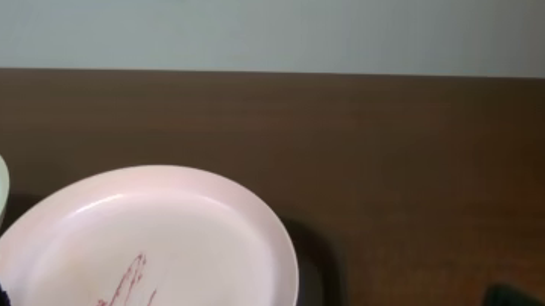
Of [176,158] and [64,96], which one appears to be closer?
[176,158]

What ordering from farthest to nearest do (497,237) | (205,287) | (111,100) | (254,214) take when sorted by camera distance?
(111,100), (497,237), (254,214), (205,287)

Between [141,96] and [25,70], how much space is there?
0.181 m

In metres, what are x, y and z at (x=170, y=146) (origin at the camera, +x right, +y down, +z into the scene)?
(-0.099, -0.007, 0.470)

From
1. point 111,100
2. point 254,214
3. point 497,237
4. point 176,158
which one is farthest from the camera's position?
point 111,100

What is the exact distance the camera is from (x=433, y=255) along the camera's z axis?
1.181 ft

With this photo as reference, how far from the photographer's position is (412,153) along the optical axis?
0.476 metres

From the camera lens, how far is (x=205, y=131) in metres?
0.496

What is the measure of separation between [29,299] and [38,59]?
0.413m

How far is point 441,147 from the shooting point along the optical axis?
19.25 inches

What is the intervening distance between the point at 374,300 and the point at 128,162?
0.244 m

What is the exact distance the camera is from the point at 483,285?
33.9cm

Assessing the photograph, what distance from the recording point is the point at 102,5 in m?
0.575

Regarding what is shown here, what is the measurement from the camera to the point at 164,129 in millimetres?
496

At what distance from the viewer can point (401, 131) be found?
512 millimetres

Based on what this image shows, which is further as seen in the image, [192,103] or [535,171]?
[192,103]

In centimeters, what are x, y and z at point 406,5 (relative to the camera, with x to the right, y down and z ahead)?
(15.9, -17.8, 59.1)

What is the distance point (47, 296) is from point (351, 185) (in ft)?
0.820

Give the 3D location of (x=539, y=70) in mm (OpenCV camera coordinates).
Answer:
(339, -106, 642)

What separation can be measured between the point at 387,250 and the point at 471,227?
75 millimetres

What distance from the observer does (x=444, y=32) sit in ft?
2.006

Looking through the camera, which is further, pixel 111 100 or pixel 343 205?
pixel 111 100

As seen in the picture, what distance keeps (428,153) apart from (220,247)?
24.1cm
